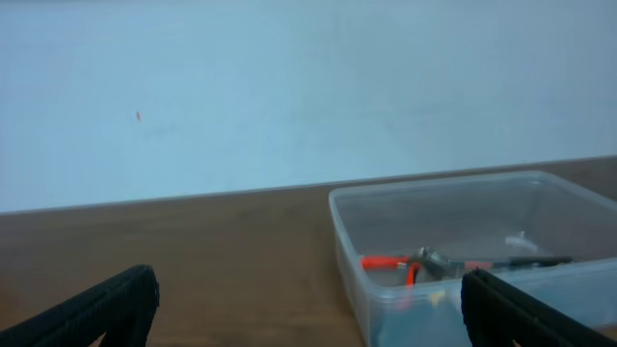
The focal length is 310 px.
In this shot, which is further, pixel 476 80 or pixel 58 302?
pixel 476 80

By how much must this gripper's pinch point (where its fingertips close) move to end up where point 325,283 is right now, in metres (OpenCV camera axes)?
(0.019, 0.104, 0.297)

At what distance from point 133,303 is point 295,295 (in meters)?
0.315

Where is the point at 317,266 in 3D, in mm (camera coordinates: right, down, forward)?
(9, 125, 423)

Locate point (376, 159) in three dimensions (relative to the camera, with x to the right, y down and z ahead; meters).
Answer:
(0.135, -0.030, 0.644)

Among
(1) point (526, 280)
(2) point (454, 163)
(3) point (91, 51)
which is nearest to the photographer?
(1) point (526, 280)

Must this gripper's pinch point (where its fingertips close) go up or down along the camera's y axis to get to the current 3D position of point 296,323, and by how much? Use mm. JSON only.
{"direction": "down", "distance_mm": 128}

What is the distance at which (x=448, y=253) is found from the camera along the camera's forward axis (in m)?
0.438

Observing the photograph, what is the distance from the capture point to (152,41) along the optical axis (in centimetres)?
51.2

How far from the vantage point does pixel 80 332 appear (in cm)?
6.5

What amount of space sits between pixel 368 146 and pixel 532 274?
0.394 metres

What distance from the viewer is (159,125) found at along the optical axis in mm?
563

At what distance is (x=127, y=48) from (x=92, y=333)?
0.565m

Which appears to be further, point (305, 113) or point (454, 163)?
point (454, 163)

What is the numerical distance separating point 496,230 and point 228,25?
0.535 metres

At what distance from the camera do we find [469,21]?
1.865 ft

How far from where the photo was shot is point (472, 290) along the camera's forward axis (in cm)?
9.0

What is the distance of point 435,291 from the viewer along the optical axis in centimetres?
26.4

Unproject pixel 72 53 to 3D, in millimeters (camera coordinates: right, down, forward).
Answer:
(-389, -197, 506)

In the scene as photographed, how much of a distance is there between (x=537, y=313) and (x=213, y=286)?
384mm

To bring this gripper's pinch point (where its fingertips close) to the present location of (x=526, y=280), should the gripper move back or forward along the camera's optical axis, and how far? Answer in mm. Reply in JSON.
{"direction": "forward", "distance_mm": 172}

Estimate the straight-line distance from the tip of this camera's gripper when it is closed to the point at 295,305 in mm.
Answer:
293

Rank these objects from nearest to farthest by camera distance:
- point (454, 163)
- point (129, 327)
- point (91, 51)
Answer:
1. point (129, 327)
2. point (91, 51)
3. point (454, 163)

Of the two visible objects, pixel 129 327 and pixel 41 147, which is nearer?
pixel 129 327

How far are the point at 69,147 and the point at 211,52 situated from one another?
0.312m

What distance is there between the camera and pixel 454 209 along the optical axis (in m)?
0.457

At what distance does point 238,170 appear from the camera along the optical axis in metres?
0.612
